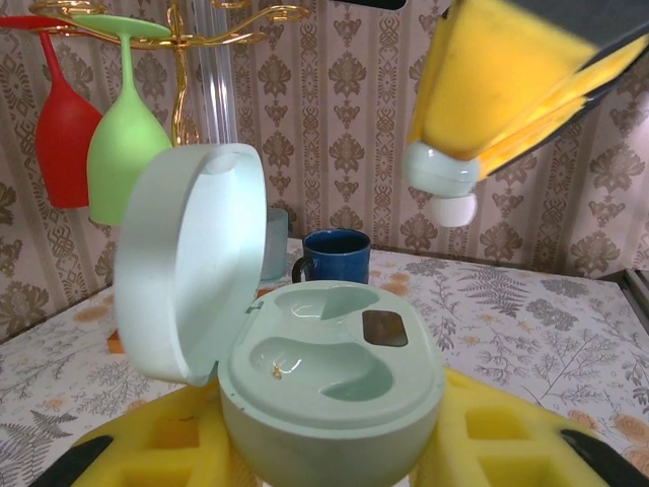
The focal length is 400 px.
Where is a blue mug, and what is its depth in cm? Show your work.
Position in the image: (335, 255)
Edges: (303, 255), (369, 256)
Apparent size = sqrt((369 - 303)^2 + (256 - 255)^2) = 66 px
Physical size: about 8.3 cm
Depth = focal length * physical size / apparent size = 400 * 8.3 / 66 = 50.3 cm
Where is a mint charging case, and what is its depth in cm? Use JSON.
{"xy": [335, 380], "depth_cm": 6.8}
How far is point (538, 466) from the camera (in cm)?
5.6
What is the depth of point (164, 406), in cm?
7.0
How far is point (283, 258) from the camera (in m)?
0.597
